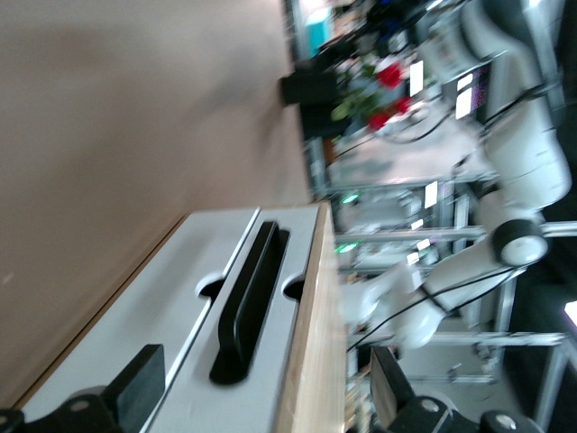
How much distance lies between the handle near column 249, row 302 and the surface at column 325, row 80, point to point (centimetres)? 98.3
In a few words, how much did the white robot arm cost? Can't tell from the photo.
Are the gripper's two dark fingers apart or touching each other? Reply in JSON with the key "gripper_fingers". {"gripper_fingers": "apart"}
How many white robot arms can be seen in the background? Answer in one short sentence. There is one white robot arm in the background.
